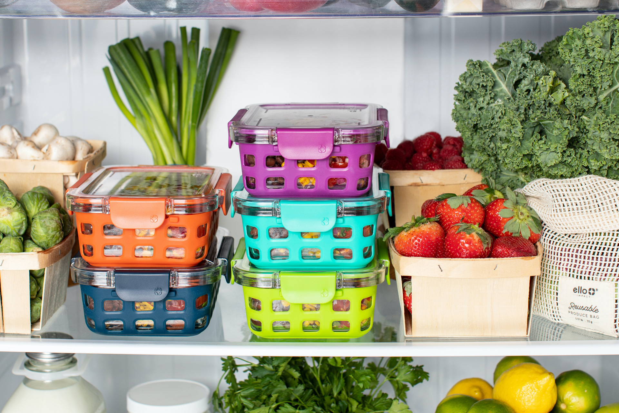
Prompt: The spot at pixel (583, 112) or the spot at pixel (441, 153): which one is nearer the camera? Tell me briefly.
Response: Should be the spot at pixel (583, 112).

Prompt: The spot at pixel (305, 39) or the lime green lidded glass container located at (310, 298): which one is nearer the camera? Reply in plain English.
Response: Should be the lime green lidded glass container located at (310, 298).

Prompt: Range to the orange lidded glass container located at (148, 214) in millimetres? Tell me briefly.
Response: 796 mm from the camera.

